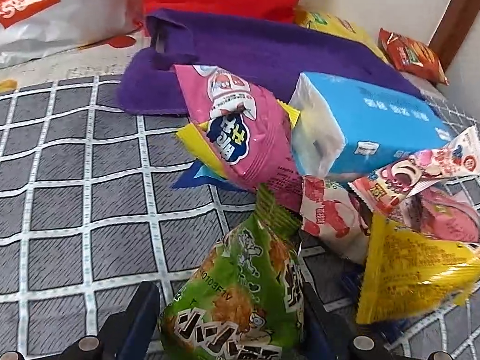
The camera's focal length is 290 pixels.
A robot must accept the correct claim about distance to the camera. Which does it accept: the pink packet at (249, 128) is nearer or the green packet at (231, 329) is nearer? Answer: The green packet is nearer
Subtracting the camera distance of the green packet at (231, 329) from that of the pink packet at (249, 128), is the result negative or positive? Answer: Positive
